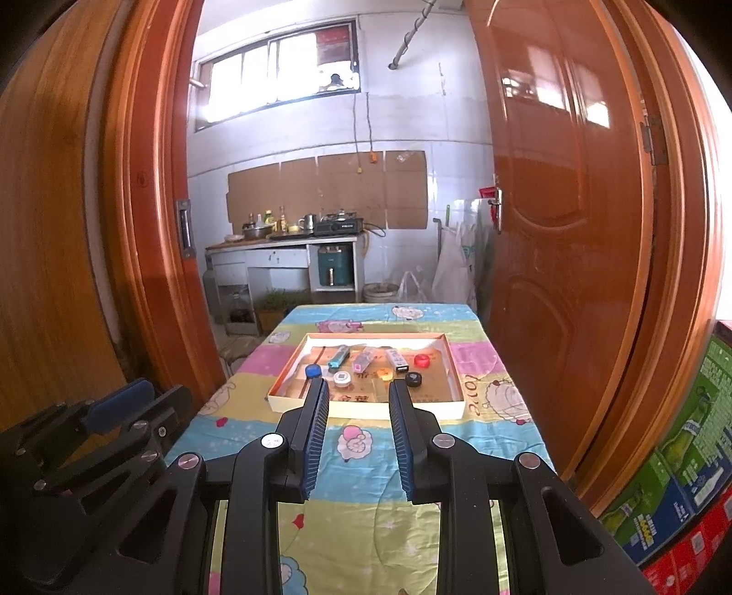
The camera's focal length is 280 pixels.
Checking: how far is the point at <287, 164> from my camera right now?
A. 2.14 m
B. 1.23 m
Answer:
A
How much extra depth does the point at <391, 297> have over the point at <298, 510>?
A. 1.78 m
B. 3.44 m
Answer:
A
Let me know the depth of the point at <341, 429>.
A. 0.25 m
B. 0.91 m
C. 0.59 m
D. 0.38 m
Answer:
D
Estimate how far the point at <298, 510> lies from the point at <287, 164> in the physical scene.
A. 10.69 m
B. 4.04 m
C. 2.48 m
D. 6.57 m
Answer:
C
Between the point at <233, 187> and the point at <451, 89>, which is further from where the shot was taken?
A. the point at <451, 89>
B. the point at <233, 187>
Answer:
B
From where this photo was taken, how far away is the point at <363, 177>?
A. 3.89 m
B. 1.16 m
C. 2.12 m
Answer:
C
